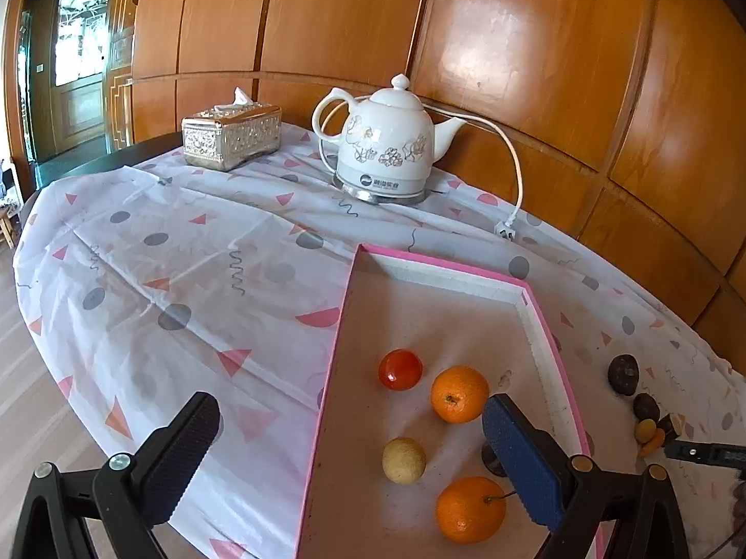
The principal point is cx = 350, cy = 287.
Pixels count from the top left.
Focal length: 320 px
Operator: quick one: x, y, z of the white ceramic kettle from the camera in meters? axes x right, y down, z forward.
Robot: (0.049, -0.217, 0.399)
